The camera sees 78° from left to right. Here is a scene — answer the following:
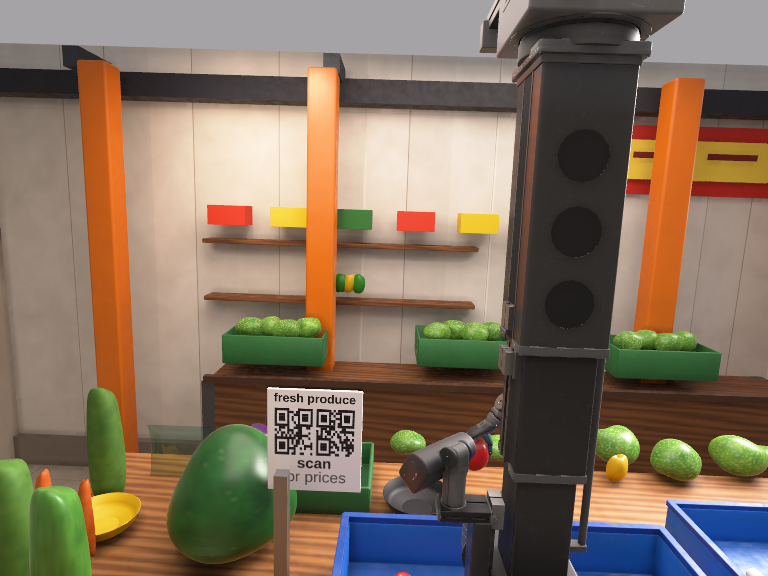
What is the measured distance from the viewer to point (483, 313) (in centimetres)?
348.2

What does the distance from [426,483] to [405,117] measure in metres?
2.837

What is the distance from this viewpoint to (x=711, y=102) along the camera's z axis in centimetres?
309.0

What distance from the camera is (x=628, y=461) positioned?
7.297 ft

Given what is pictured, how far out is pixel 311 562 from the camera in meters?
1.613

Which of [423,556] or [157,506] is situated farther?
[157,506]

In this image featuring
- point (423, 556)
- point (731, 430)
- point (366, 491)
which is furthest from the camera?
point (731, 430)

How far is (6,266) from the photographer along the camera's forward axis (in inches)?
137.39

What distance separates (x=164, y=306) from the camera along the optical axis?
11.534ft

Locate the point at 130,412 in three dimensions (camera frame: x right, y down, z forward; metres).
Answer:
(-1.754, 0.861, 3.305)

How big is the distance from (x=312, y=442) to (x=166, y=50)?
2991 millimetres

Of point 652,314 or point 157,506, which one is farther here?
point 652,314

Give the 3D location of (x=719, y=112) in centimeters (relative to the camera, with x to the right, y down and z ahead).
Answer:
(217.6, -113.8, 309.8)

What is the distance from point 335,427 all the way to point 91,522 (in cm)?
88.7

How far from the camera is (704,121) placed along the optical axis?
325.1 centimetres

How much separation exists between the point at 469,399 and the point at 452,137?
1.761 meters

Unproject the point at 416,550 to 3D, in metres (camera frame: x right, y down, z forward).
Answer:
(0.107, 0.867, 1.578)

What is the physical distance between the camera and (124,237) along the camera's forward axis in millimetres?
3154

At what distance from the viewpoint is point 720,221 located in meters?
3.352

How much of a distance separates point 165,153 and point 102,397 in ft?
6.887

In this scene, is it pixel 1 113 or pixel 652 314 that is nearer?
pixel 652 314

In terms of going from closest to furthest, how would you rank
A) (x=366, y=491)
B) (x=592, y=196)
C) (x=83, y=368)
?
1. (x=592, y=196)
2. (x=366, y=491)
3. (x=83, y=368)

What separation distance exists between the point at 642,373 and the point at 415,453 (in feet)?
8.226
